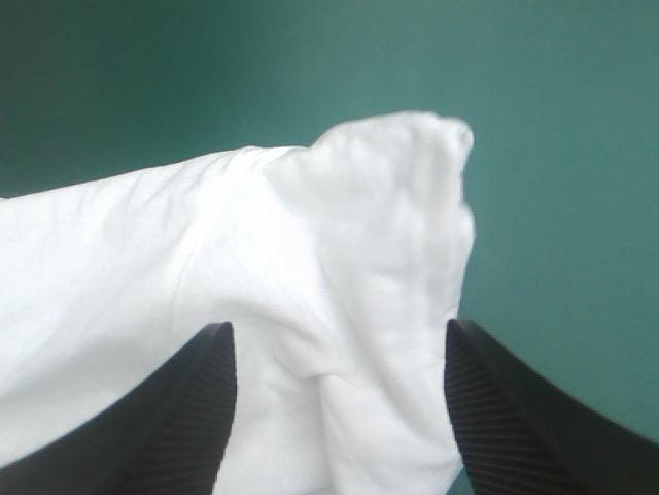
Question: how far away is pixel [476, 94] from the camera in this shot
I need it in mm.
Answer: 221 mm

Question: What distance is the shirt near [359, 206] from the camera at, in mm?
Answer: 201 mm

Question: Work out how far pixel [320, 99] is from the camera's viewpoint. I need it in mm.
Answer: 225 mm

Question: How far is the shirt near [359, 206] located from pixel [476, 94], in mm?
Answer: 74 mm

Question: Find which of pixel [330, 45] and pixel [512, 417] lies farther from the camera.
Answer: pixel [330, 45]

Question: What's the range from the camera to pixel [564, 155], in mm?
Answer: 216 mm

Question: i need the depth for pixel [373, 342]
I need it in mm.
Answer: 189 mm

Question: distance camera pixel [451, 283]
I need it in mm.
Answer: 203 mm

